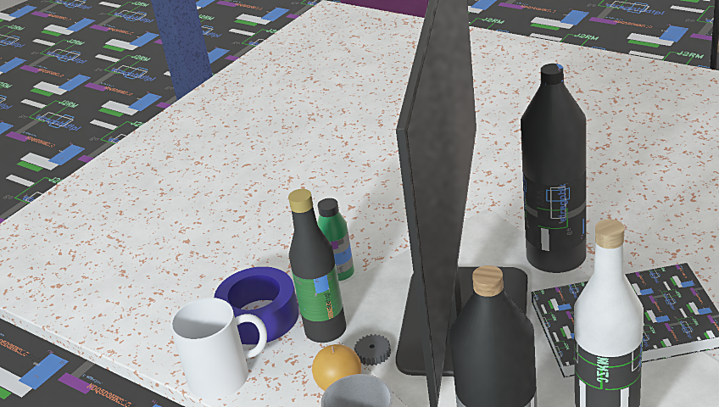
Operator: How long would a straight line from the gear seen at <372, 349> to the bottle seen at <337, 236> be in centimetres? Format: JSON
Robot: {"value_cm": 19}
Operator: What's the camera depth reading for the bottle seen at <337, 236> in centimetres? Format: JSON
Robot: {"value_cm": 152}
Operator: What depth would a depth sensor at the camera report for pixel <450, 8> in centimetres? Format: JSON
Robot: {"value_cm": 128}
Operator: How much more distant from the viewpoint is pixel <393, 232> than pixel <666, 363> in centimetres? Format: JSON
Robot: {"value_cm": 30}
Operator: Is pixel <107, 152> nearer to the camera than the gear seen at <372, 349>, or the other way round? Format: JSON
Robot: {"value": "gear seen at <372, 349>"}
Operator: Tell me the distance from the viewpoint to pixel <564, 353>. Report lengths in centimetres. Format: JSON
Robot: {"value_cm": 135}
